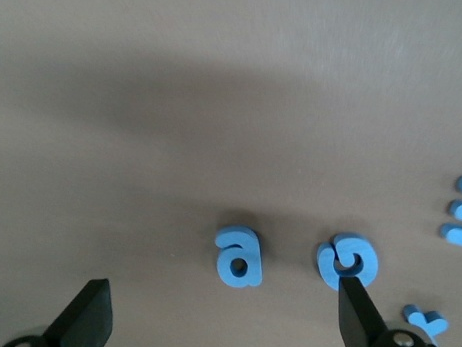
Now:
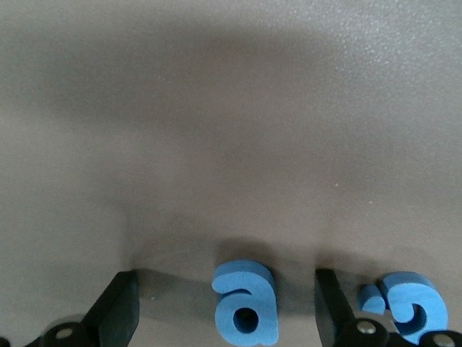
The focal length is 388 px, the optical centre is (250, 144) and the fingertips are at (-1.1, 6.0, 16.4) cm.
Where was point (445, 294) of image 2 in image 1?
[375, 246]
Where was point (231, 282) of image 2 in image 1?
[228, 239]
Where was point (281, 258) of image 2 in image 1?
[262, 223]
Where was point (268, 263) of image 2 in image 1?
[253, 227]
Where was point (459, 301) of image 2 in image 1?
[385, 251]
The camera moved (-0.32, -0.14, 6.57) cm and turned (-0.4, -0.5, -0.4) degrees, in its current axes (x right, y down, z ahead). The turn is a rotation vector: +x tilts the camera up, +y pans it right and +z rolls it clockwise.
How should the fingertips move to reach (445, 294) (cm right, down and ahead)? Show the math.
Match in image 1: (375, 246)
Lens distortion: small
Corrected for the turn = (375, 246) rotated by (0.4, 0.5, 0.4) degrees = (378, 244)
Parallax in x = 378 − 445 = -67 px
Pixels from centre = 378 − 250 = 128 px
Depth = (focal length × move right − pixels from centre × move ahead) / parallax = (388 × (-0.32) − 128 × 6.57) / (-67) = (-124.16 − 840.96) / (-67) = -965.12 / (-67) = 14.4 cm
Right of the camera = (x − centre x) × depth / focal length = (445 − 250) × 14.4 / 388 = 7.2 cm
Down from the camera = (y − centre y) × depth / focal length = (294 − 144) × 14.4 / 388 = 5.6 cm
From the fingertips = (right, down, depth) − fingertips = (7.2, 5.6, 14.4) − (-1.1, 6.0, 16.4) = (8.3, -0.4, -2.0) cm
If I closed now, would that point be between the fingertips? no
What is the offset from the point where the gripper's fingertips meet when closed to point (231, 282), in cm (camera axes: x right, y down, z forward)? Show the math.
Match in image 1: (228, 239)
Lens distortion: small
Corrected for the turn = (228, 239) rotated by (0.4, 0.5, 0.4) degrees = (231, 236)
Parallax in y = 236 − 282 = -46 px
Pixels from centre = 236 − 144 = 92 px
Depth = (focal length × move down − pixels from centre × move ahead) / parallax = (388 × (-0.14) − 92 × 6.57) / (-46) = (-54.32 − 604.44) / (-46) = -658.76 / (-46) = 14.3 cm
Right of the camera = (x − centre x) × depth / focal length = (231 − 250) × 14.3 / 388 = -0.7 cm
Down from the camera = (y − centre y) × depth / focal length = (282 − 144) × 14.3 / 388 = 5.1 cm
From the fingertips = (right, down, depth) − fingertips = (-0.7, 5.1, 14.3) − (-1.1, 6.0, 16.4) = (0.4, -0.9, -2.1) cm
If I closed now, would that point be between the fingertips? maybe
